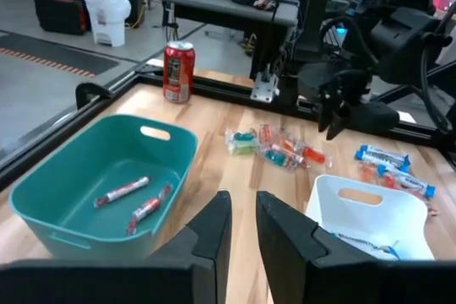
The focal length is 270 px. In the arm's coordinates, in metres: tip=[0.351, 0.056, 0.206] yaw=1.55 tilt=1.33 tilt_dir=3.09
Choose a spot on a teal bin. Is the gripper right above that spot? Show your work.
Teal bin: pixel (129, 148)
Going straight down, the gripper lands: below the picture
Offset right in the picture ≈ -0.129 m
Offset up in the picture ≈ 0.276 m
Picture right, in the arm's axes = (cos(yaw), sin(yaw)) = (cos(1.55), sin(1.55)) = (0.021, 1.000)
Picture up, in the arm's axes = (-sin(yaw), cos(yaw)) = (-1.000, 0.021)
Move = offset right * picture right + offset up * picture up = -0.129 * (0.021, 1.000) + 0.276 * (-1.000, 0.021) = (-0.279, -0.123) m
Target = tip + move = (0.351, 0.056) + (-0.279, -0.123) = (0.072, -0.067) m
Length of the move = sqrt((-0.279)^2 + (-0.123)^2) = 0.305 m
Lined up (within 0.02 m)? 0.305 >= 0.02, so no
